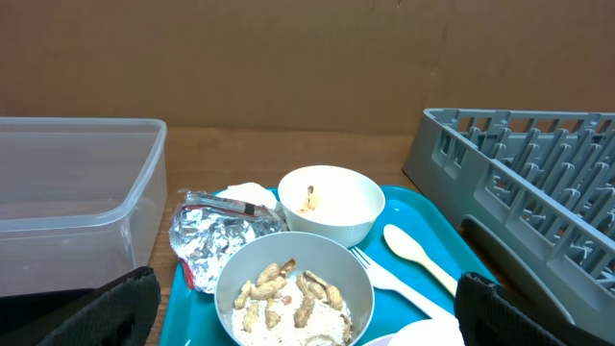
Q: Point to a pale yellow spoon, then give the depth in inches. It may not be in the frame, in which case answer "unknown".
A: x=419, y=255, 12.9 in
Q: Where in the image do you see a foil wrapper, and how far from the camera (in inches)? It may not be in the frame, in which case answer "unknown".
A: x=213, y=235, 11.4 in
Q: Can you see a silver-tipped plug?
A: no
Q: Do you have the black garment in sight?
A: no
